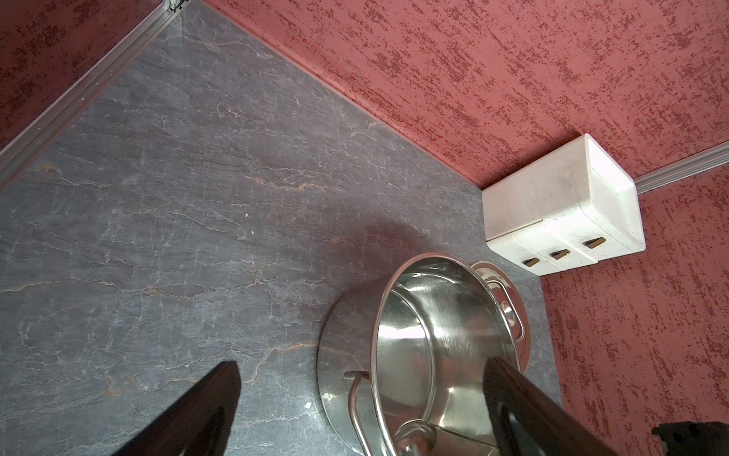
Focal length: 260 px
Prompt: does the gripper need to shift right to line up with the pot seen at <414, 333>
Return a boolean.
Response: True

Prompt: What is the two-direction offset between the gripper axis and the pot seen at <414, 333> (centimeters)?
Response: Right by 10.2 centimeters, down by 30.9 centimeters

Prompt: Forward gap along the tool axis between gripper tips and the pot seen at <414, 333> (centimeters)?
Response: 29.3 centimeters

